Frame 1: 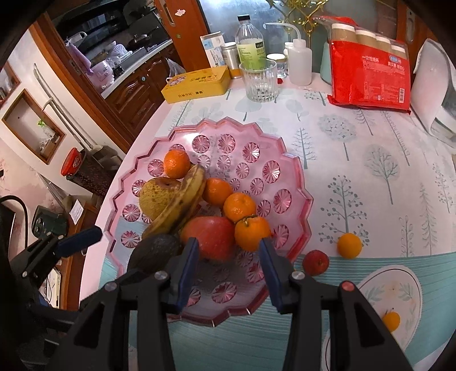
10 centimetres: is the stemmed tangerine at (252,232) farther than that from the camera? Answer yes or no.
Yes.
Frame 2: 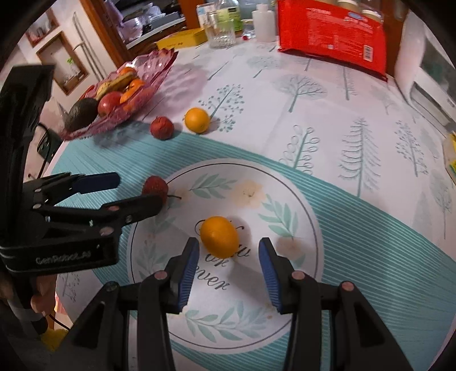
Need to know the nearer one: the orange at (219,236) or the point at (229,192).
The orange at (219,236).
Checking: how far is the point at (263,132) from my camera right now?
20.3 centimetres.
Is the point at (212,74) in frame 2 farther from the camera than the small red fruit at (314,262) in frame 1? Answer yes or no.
Yes.
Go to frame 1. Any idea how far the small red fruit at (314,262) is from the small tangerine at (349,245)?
5.1 centimetres.
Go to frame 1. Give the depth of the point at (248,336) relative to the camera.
17.3 centimetres.
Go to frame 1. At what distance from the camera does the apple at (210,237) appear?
18.0 centimetres.
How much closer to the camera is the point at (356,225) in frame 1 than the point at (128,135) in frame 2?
4.7 centimetres.
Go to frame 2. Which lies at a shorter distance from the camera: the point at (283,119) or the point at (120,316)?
The point at (120,316).
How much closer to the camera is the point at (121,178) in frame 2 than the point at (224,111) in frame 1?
15.3 centimetres.
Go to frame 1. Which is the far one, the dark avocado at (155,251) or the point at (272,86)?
The point at (272,86).
